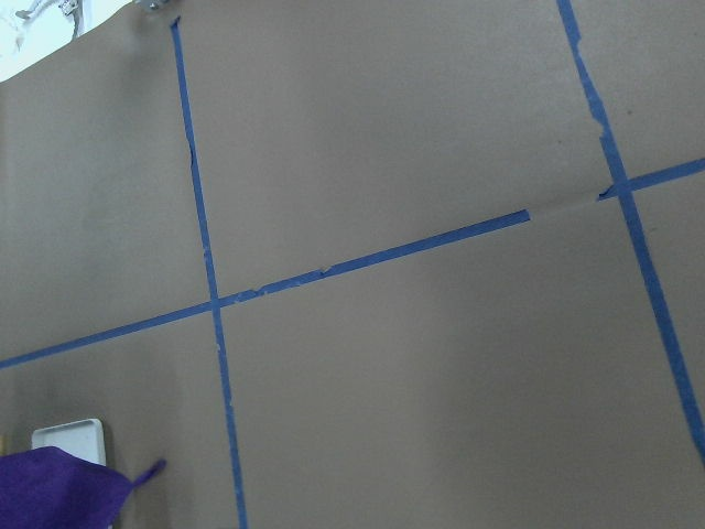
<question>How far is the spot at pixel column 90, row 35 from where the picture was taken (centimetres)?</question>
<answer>67.1</answer>
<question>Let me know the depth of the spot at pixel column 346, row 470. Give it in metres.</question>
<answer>0.460</answer>
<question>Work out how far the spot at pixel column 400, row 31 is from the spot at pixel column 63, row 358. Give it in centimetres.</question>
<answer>53.8</answer>
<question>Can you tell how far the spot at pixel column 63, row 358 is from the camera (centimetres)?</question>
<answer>61.8</answer>
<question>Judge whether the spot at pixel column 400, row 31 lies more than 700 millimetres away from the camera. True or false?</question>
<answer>false</answer>
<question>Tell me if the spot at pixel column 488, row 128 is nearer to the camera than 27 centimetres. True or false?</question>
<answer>false</answer>
